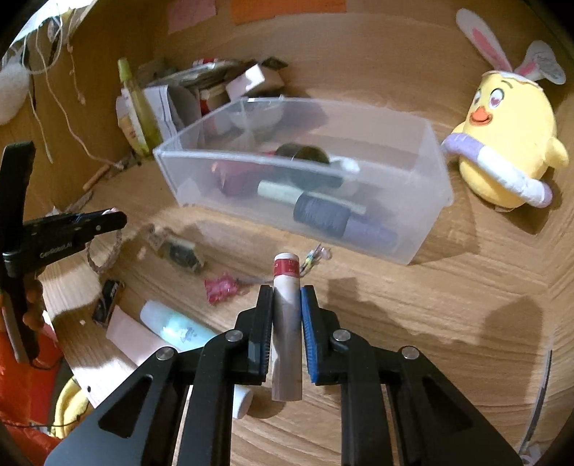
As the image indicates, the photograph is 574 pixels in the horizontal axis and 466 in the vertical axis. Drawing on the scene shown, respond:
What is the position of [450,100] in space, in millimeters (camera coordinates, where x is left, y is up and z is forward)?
(-252, 204, 229)

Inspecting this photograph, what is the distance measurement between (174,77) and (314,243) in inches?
14.57

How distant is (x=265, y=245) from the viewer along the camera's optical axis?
194 mm

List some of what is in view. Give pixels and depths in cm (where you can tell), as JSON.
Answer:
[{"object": "clear plastic bin", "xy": [426, 200]}, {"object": "chain", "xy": [219, 287]}, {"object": "yellow chick plush", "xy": [506, 135]}, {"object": "pale blue tube", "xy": [176, 329], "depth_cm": 13.1}, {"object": "red band", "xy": [287, 267]}, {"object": "small dark block", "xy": [181, 253], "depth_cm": 16.9}]

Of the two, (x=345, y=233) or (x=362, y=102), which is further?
(x=362, y=102)

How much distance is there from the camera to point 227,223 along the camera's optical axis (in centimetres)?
21.7

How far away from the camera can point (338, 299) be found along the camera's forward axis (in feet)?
0.502

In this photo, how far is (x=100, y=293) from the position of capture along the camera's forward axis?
0.554 feet

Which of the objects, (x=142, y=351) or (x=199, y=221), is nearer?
(x=142, y=351)

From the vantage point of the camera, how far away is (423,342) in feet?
0.393

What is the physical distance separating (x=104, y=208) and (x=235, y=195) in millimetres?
269

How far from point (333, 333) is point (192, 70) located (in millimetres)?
408

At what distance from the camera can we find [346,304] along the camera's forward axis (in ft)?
0.490

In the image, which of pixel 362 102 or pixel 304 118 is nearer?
pixel 304 118

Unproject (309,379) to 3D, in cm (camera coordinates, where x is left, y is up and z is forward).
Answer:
(-1.4, -9.0, 11.6)

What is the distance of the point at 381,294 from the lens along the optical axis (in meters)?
0.151

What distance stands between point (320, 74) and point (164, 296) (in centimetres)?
38.2

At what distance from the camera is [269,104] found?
267mm
